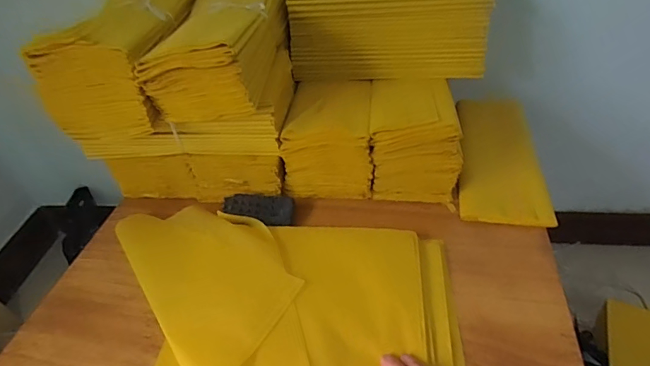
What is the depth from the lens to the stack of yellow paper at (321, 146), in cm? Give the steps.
Edges: (326, 82), (326, 197)
True size parallel to the image plane ≈ 18.9 cm
Size in pixels = 197 - 82 = 115 px
Focal length ≈ 410 px
Distance from the camera = focal length × true size / size in pixels = 410 × 18.9 / 115 = 67.4 cm
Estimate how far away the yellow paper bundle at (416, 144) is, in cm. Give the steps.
Edges: (416, 79), (416, 201)
True size parallel to the image plane ≈ 19.5 cm
Size in pixels = 201 - 79 = 122 px
Distance from the camera = focal length × true size / size in pixels = 410 × 19.5 / 122 = 65.5 cm
